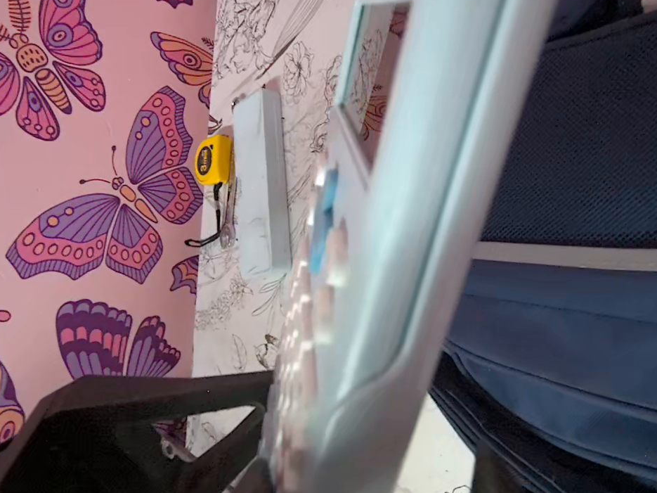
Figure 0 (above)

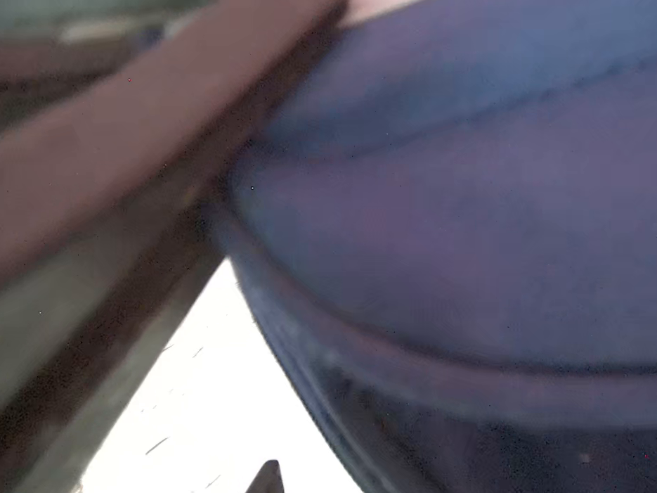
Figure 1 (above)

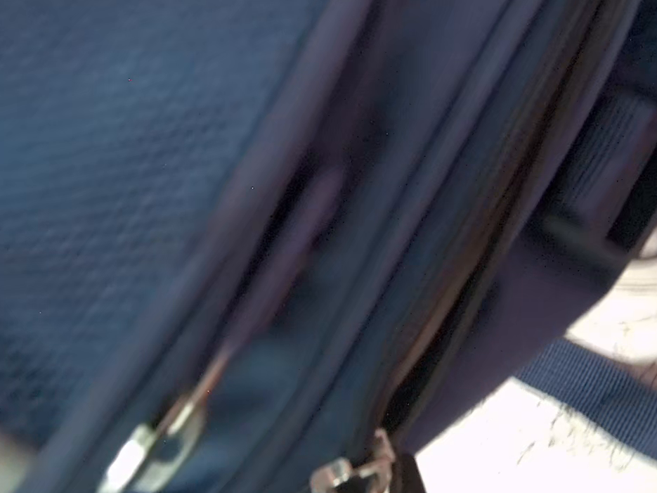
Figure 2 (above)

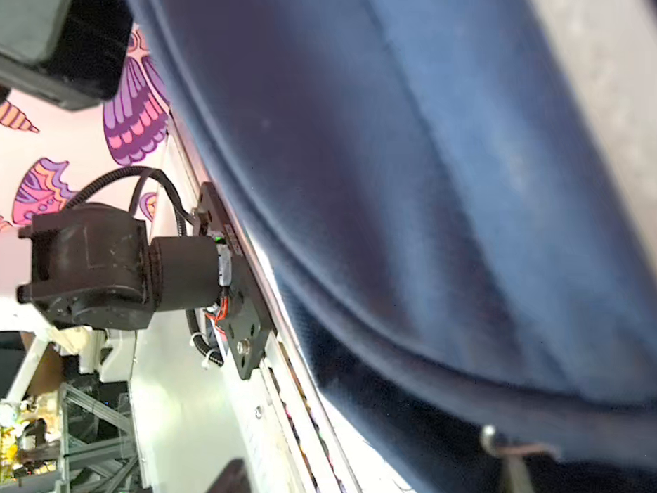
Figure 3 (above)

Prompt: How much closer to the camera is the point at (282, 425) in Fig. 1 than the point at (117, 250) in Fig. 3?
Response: 6.9in

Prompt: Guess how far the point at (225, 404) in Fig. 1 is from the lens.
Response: 8.8in

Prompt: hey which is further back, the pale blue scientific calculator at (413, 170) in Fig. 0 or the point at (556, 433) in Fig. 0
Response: The point at (556, 433) in Fig. 0

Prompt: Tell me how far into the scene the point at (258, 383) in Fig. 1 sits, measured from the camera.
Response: 8.5in

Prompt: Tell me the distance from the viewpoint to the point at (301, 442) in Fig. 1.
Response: 8.2in

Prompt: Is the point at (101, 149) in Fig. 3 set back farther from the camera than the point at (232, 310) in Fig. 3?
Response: Yes

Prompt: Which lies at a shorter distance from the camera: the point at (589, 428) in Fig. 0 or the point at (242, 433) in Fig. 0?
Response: The point at (242, 433) in Fig. 0

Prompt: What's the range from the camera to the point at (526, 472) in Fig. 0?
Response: 9.2in

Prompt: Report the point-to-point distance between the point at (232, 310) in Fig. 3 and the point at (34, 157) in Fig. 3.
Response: 15.2in

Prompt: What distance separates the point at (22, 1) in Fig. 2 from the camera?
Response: 2.5in

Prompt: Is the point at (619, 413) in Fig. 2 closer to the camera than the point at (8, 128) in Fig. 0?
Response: Yes

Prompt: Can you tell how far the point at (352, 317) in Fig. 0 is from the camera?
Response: 2.5in

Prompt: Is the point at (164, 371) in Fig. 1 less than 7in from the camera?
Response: No

